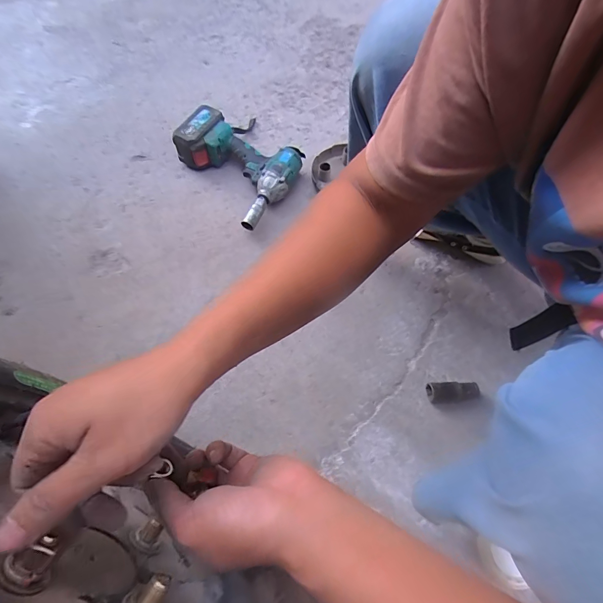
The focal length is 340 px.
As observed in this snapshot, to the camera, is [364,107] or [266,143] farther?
[266,143]

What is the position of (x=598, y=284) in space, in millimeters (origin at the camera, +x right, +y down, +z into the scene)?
(200, -12, 232)

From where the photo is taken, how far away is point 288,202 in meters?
0.702

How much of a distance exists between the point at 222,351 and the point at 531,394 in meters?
0.190

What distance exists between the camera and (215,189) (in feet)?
2.343

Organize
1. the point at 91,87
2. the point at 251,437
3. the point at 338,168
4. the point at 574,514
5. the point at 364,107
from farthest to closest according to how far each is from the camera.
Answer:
the point at 91,87, the point at 338,168, the point at 251,437, the point at 364,107, the point at 574,514

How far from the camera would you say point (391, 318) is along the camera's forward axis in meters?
0.615

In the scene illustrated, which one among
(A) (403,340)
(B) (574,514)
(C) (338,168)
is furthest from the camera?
(C) (338,168)

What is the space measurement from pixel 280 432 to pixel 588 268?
16.99 inches

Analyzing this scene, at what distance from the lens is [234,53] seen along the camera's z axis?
90.7 centimetres

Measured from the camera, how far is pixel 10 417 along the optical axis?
0.290 meters

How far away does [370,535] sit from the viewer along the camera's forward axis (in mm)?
208

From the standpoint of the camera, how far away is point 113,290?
0.618 metres

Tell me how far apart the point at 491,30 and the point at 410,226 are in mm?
151

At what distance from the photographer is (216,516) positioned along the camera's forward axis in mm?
208

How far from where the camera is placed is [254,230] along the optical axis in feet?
2.207

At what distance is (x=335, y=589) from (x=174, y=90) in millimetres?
981

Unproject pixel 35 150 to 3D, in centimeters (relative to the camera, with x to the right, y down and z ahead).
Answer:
(-56.2, -31.8, 72.5)

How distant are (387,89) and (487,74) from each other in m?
0.146

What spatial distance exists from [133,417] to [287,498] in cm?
10.6

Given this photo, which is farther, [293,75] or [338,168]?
[293,75]

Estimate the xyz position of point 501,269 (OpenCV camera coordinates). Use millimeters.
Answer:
(376, -60, 645)

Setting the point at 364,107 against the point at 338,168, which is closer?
the point at 364,107
